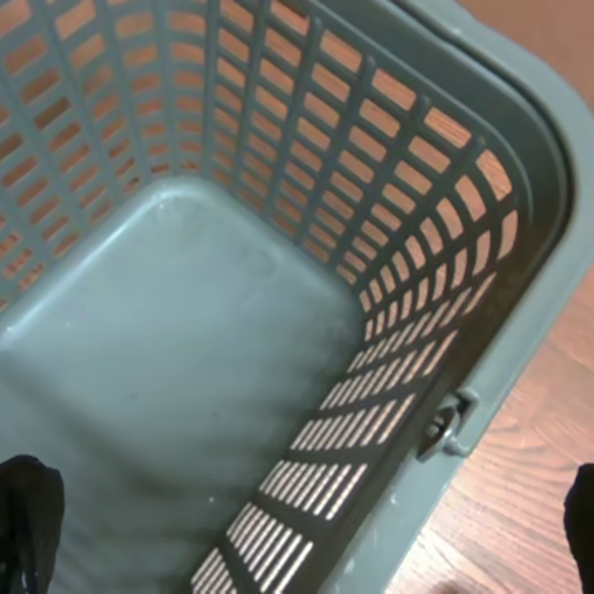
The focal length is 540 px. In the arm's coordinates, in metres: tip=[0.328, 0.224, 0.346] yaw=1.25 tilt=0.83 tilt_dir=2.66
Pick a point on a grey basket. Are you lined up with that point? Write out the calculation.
Grey basket: pixel (555, 149)
Going straight down, the gripper lands at: (228, 496)
Gap right in the image ≈ 0.114 m
Gap up in the image ≈ 0.134 m
Image right, in the arm's axes = (cos(yaw), sin(yaw)) = (cos(1.25), sin(1.25)) = (0.315, 0.949)
Image up, in the arm's axes = (-sin(yaw), cos(yaw)) = (-0.949, 0.315)
Move = gap right × image right + gap up × image up = 0.114 × (0.315, 0.949) + 0.134 × (-0.949, 0.315) = (-0.091, 0.150) m
Goal = tip + move = (0.328, 0.224) + (-0.091, 0.150) = (0.237, 0.374) m
Distance to move = √((-0.091)² + 0.150²) = 0.175 m
Lined up (within 0.02 m)? 0.175 ≥ 0.02, so no
